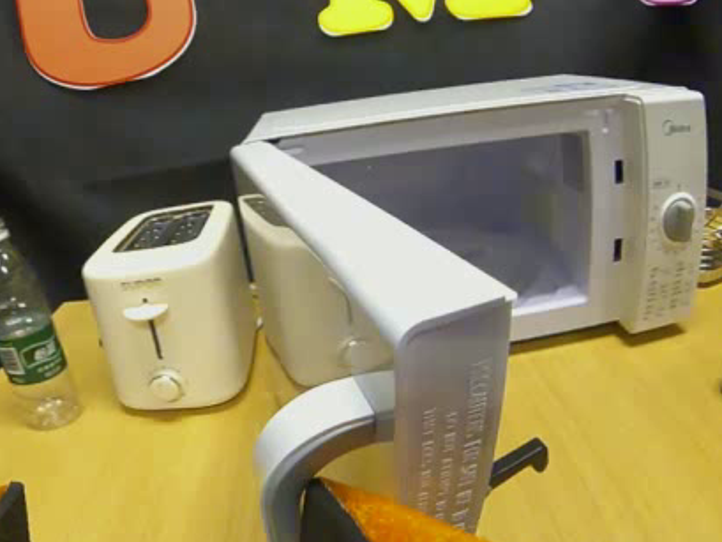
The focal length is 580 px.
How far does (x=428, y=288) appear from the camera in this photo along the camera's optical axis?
133mm

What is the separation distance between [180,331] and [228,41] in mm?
493

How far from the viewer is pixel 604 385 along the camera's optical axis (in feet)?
1.432

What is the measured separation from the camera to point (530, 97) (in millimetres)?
412

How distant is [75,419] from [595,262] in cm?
48.1

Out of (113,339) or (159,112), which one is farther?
(159,112)

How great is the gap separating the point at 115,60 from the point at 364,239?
666 mm

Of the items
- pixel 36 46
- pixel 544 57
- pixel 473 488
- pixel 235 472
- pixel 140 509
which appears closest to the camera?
pixel 473 488

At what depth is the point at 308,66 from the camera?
2.389ft

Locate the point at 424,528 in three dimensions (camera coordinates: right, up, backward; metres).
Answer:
(0.019, -0.068, -0.121)

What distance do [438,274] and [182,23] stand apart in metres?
0.698

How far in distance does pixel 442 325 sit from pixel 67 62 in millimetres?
743

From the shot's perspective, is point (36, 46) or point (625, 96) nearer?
point (625, 96)

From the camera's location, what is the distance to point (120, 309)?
1.331 feet

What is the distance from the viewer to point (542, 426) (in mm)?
399

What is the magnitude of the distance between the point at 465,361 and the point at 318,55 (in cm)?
70.1

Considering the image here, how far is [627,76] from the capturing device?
2.652ft

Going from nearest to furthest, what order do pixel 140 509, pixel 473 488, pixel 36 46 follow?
pixel 473 488
pixel 140 509
pixel 36 46

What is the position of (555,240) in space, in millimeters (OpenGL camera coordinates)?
(199, 31, -547)

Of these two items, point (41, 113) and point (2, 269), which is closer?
point (2, 269)

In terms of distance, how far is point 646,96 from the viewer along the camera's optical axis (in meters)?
0.401

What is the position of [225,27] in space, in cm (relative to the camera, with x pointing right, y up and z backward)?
(-16.6, 37.7, -68.7)

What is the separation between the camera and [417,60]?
0.756m
